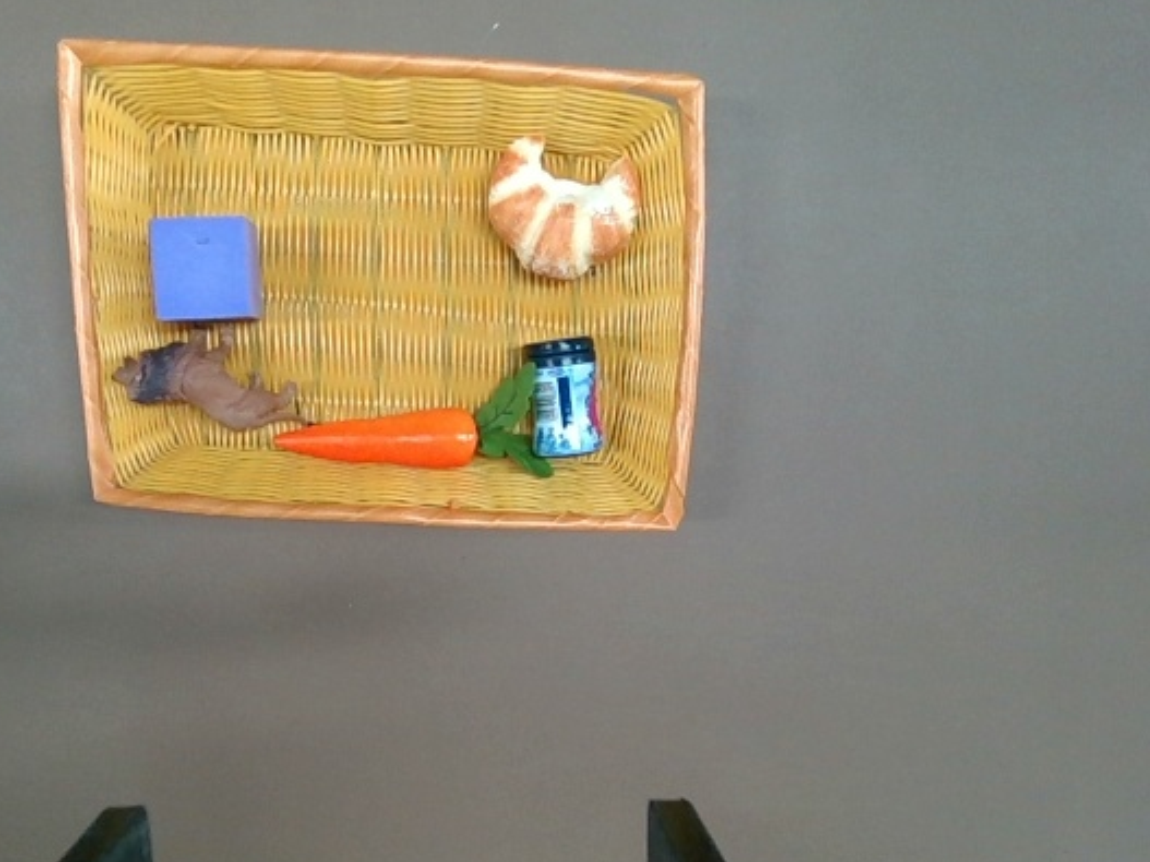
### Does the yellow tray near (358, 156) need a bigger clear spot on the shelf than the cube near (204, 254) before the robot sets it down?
yes

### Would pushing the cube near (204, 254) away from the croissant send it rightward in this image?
no

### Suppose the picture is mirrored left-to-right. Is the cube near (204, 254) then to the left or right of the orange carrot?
right

